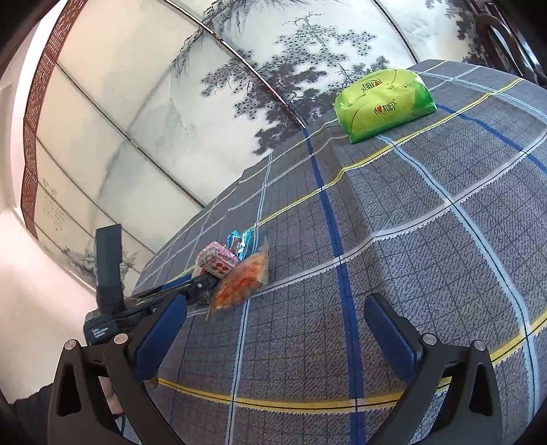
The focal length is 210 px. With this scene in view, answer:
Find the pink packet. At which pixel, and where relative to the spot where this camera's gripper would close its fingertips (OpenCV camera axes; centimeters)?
[216, 259], offset (-6.6, -0.5, 9.9)

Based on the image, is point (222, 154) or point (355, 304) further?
point (222, 154)

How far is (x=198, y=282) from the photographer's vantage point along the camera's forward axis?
0.233 metres

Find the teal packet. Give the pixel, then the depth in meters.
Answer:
[241,241], 0.266 meters

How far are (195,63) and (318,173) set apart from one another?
0.556 meters

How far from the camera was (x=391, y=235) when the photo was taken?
13.8 cm

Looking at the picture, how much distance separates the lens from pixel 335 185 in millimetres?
232

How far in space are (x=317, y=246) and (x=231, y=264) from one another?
10.3 centimetres

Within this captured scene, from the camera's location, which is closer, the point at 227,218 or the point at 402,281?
the point at 402,281

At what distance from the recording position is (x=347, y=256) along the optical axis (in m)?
0.160

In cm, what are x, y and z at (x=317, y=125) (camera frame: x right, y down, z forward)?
(9.5, -23.6, 41.9)

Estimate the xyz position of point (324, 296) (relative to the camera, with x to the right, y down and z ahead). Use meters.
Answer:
(0.038, 0.049, 0.152)

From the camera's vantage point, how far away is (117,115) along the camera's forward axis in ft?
1.797

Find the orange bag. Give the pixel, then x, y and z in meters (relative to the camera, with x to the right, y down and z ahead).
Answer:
(241,284), at (-0.034, 0.052, 0.205)

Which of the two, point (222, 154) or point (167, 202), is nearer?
point (222, 154)

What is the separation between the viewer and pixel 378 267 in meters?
0.130

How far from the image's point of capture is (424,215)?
129mm

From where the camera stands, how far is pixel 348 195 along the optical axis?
19.9cm

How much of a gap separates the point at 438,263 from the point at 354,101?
0.747ft

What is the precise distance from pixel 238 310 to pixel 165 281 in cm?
34.9
